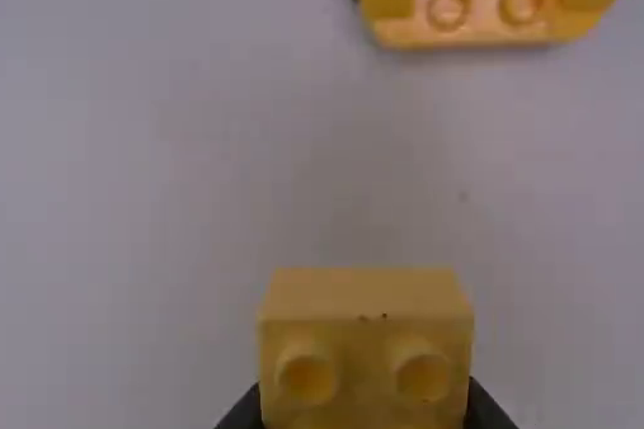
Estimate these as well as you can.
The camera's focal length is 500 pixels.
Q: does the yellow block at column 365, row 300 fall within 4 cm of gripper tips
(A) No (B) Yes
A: B
